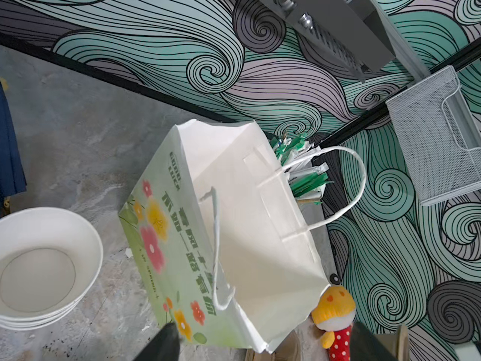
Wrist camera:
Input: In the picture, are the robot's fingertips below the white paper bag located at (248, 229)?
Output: Yes.
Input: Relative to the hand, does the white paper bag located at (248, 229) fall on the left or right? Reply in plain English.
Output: The answer is left.
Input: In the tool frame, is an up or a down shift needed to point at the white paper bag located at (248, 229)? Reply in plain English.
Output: It's down.
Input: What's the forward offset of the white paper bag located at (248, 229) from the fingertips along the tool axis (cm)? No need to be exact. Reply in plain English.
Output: Looks like 22 cm.
